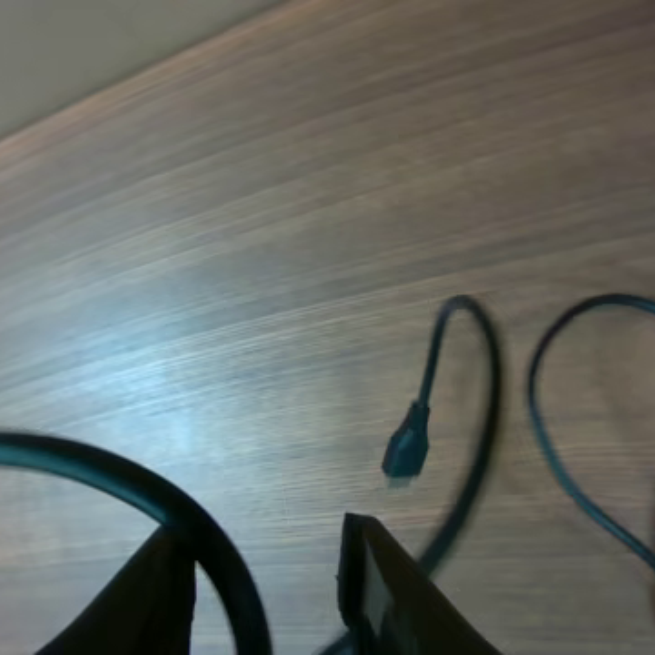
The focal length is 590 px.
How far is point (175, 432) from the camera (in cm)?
44.0
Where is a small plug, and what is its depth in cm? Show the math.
Pixel: (404, 455)
Opposite edges: (397, 479), (422, 405)
Span in the image = √((422 − 397)² + (479 − 405)²) = 78 px
Physical span ≈ 4.9 cm
Distance = focal length × physical span ÷ span in the image = 590 × 4.9 ÷ 78 = 37.1 cm
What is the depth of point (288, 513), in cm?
39.7
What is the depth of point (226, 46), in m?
0.459
